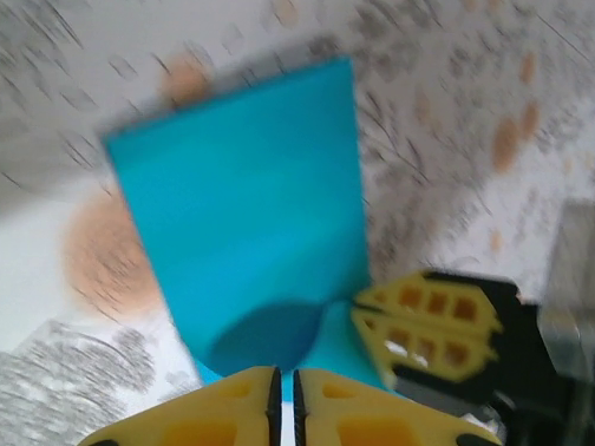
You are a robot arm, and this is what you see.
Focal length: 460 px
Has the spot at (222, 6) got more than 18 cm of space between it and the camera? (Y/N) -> N.
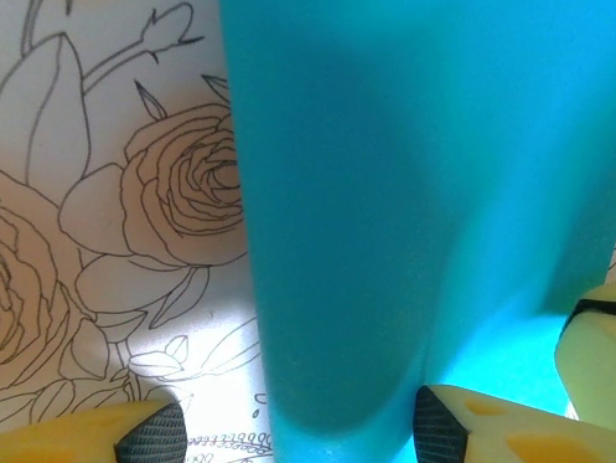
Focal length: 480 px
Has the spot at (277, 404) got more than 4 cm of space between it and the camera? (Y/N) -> Y.
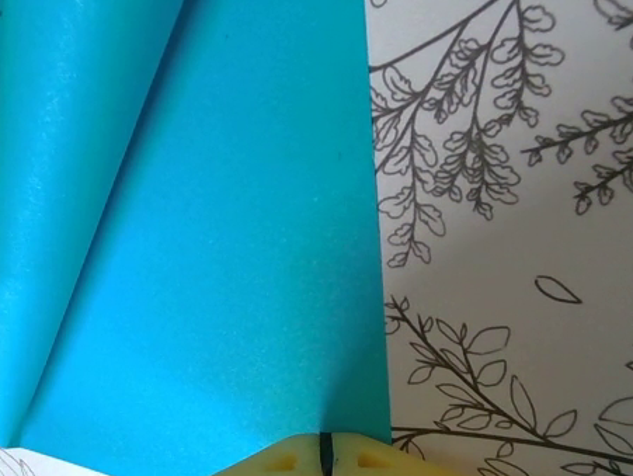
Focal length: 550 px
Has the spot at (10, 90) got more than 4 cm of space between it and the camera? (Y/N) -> Y.
